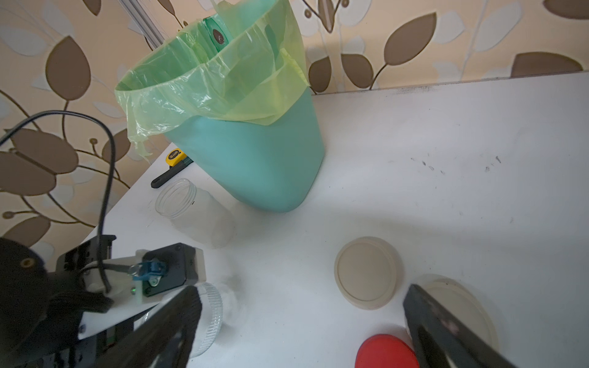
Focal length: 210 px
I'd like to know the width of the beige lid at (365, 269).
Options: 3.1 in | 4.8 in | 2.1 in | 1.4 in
3.1 in
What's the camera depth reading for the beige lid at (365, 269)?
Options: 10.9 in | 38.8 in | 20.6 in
10.9 in
